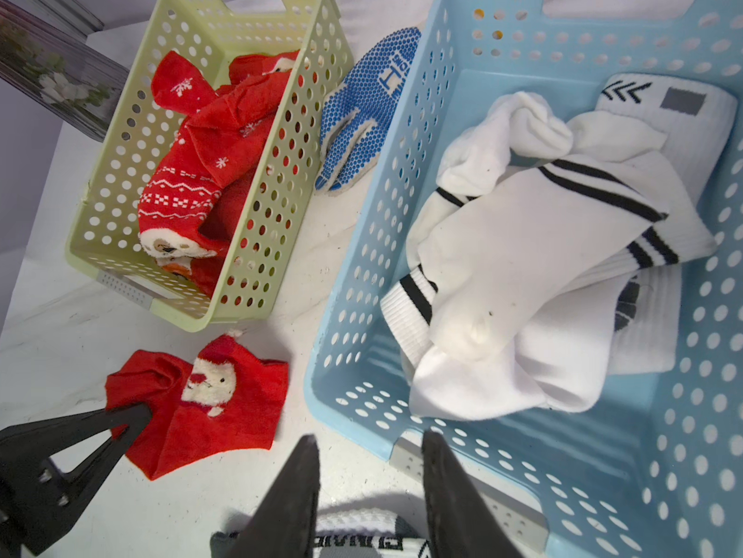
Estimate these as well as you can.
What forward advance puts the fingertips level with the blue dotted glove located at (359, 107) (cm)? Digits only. 28.0
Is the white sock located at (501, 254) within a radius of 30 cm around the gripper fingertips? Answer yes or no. Yes
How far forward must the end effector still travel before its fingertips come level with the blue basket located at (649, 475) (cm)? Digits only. 5.4
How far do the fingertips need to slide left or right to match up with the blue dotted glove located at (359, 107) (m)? 0.011 to the left
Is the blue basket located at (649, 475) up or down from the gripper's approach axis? down
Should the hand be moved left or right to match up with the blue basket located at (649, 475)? right
